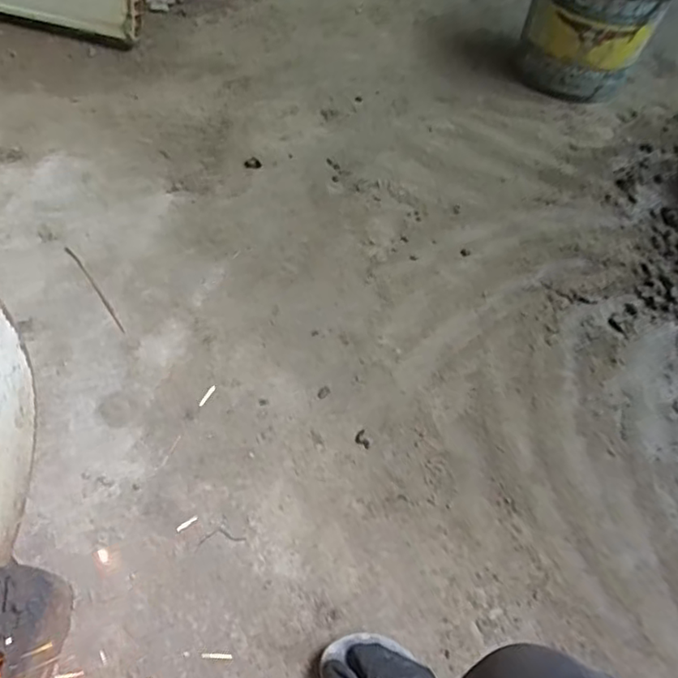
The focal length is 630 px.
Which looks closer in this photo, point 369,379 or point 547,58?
point 369,379

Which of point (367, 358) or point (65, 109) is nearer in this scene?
point (367, 358)

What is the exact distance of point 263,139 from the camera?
1260 mm

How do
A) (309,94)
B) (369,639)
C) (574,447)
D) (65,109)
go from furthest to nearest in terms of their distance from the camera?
1. (309,94)
2. (65,109)
3. (574,447)
4. (369,639)

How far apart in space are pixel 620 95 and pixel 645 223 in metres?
0.397

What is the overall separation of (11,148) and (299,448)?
82.4 cm

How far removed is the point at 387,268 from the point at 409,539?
18.39 inches

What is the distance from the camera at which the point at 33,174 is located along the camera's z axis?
1.128 m

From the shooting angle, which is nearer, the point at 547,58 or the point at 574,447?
the point at 574,447

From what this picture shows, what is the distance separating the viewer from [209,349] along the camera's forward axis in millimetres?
948

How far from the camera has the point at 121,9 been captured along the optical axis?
4.376 feet

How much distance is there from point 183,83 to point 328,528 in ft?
3.226

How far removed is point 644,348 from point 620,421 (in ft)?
0.549

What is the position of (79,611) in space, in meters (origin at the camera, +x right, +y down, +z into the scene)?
(-0.298, 0.313, 0.716)

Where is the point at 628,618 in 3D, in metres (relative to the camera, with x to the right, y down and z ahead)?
(0.353, 0.340, 0.799)

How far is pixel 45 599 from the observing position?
0.656 metres

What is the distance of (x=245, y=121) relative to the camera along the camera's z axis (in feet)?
4.187

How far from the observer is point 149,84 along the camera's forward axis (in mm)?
1295

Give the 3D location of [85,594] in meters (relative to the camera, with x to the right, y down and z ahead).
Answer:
(-0.296, 0.298, 0.727)

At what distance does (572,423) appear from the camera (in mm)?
956

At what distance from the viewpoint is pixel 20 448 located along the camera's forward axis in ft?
1.729

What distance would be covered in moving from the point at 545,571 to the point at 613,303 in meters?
0.501

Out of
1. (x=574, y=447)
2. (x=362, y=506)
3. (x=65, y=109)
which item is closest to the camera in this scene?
(x=362, y=506)
